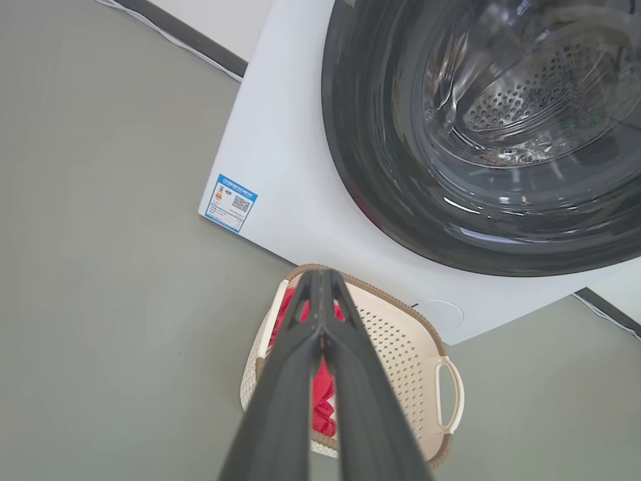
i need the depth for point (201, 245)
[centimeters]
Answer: 59
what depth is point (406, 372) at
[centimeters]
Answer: 56
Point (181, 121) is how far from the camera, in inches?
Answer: 29
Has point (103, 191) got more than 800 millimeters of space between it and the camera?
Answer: No
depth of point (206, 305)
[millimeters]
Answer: 539
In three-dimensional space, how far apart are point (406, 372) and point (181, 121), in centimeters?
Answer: 70
